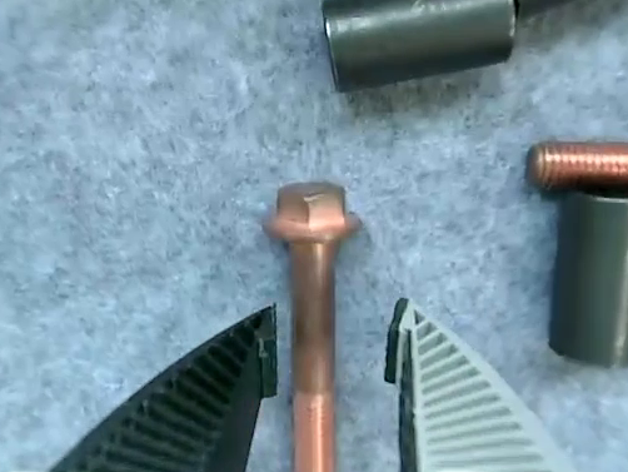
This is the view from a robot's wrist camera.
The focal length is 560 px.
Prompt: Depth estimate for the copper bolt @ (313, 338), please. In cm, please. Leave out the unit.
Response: 11.9

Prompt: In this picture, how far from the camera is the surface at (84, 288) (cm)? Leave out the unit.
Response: 12.9

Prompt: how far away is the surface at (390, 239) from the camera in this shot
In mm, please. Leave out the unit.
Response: 124

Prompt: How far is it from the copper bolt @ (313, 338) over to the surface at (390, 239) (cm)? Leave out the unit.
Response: 2.7

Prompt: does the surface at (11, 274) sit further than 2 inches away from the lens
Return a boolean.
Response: true

